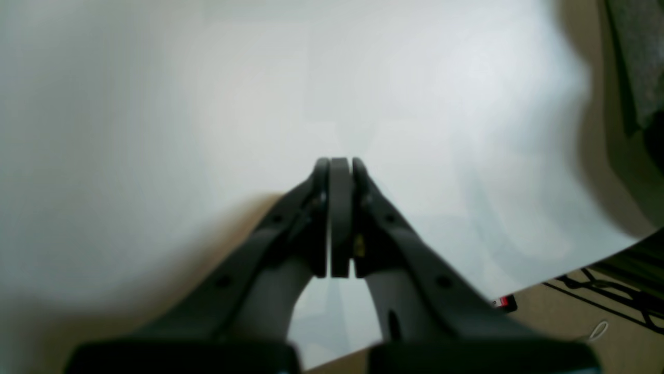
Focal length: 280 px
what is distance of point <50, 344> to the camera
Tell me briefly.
Its depth is about 168 mm.
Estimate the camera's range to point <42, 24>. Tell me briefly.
About 147 mm from the camera.
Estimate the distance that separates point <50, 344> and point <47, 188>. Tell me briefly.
That's roughly 96 mm.
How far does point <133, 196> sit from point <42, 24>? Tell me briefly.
Straight line: 103 mm.
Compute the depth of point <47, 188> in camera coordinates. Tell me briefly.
Its depth is about 157 mm.
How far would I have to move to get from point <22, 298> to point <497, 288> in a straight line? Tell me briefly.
Around 277 mm.
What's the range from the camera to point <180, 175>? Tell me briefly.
157 mm or so.
